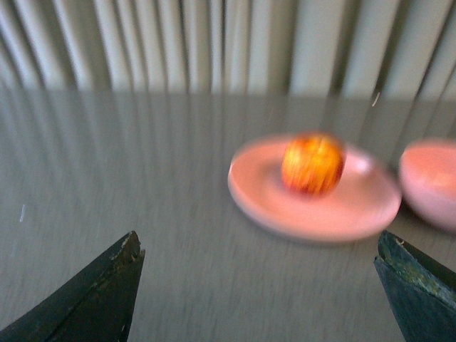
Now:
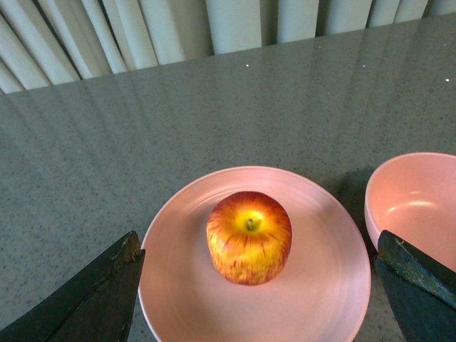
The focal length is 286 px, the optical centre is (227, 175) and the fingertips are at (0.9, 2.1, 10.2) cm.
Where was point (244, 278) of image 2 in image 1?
[306, 182]
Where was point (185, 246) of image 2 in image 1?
[260, 179]
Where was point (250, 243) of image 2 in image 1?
[315, 156]
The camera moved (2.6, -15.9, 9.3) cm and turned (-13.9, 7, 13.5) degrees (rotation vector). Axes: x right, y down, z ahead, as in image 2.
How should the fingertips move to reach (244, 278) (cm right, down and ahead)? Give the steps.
Match in image 1: (306, 182)
Lens distortion: small
Corrected for the turn = (306, 182) rotated by (13.9, -7, -13.5) degrees = (263, 98)
Parallax in y = 98 − 278 = -180 px
Pixels from centre = 98 − 175 = -77 px
Depth = (focal length × move down − pixels from centre × move ahead) ÷ parallax = (286 × (-15.9) − (-77) × 9.3) ÷ (-180) = (-4547.4 − (-716.1)) ÷ (-180) = -3831.3 ÷ (-180) = 21.3 cm
Right of the camera = (x − centre x) × depth ÷ focal length = (244 − 227) × 21.3 ÷ 286 = 1.3 cm
Down from the camera = (y − centre y) × depth ÷ focal length = (278 − 175) × 21.3 ÷ 286 = 7.7 cm
From the fingertips = (right, down, depth) − fingertips = (1.3, 7.7, 21.3) − (0.9, 2.1, 10.2) = (0.4, 5.6, 11.1) cm
If I closed now, would that point be between the fingertips? no
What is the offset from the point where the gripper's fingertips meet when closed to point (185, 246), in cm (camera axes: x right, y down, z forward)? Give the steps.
Match in image 1: (260, 179)
Lens distortion: small
Corrected for the turn = (260, 179) rotated by (13.9, -7, -13.5) degrees = (217, 105)
Parallax in y = 105 − 246 = -141 px
Pixels from centre = 105 − 175 = -70 px
Depth = (focal length × move down − pixels from centre × move ahead) ÷ parallax = (286 × (-15.9) − (-70) × 9.3) ÷ (-141) = (-4547.4 − (-651)) ÷ (-141) = -3896.4 ÷ (-141) = 27.6 cm
Right of the camera = (x − centre x) × depth ÷ focal length = (185 − 227) × 27.6 ÷ 286 = -4.1 cm
Down from the camera = (y − centre y) × depth ÷ focal length = (246 − 175) × 27.6 ÷ 286 = 6.9 cm
From the fingertips = (right, down, depth) − fingertips = (-4.1, 6.9, 27.6) − (0.9, 2.1, 10.2) = (-5.0, 4.8, 17.4) cm
If I closed now, would that point be between the fingertips? no
